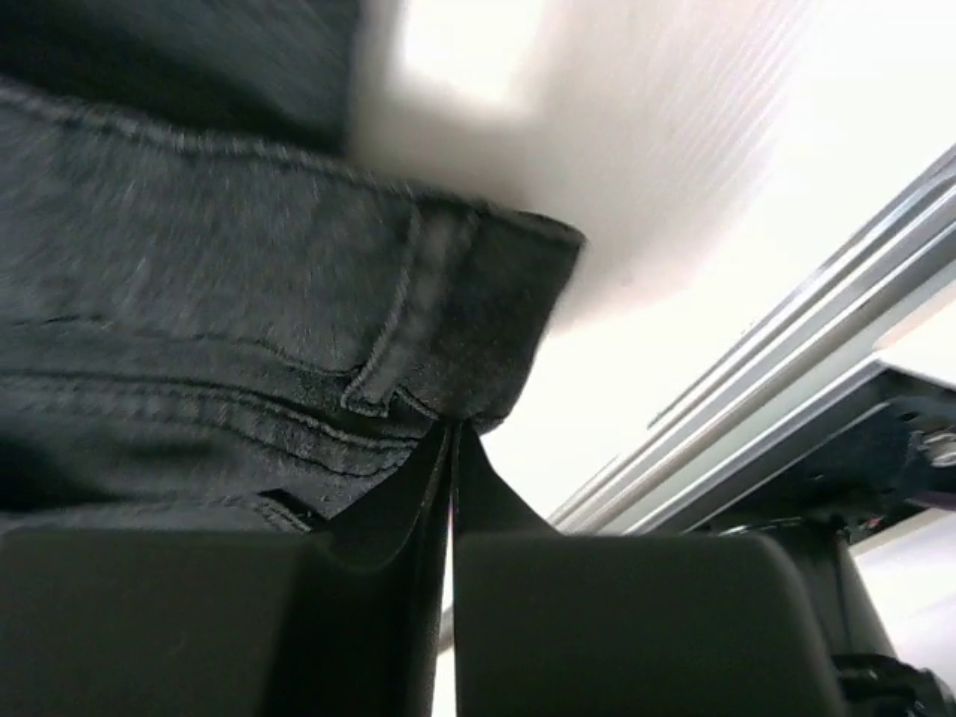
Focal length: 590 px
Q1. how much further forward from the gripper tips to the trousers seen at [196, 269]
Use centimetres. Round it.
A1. 2 centimetres or so.

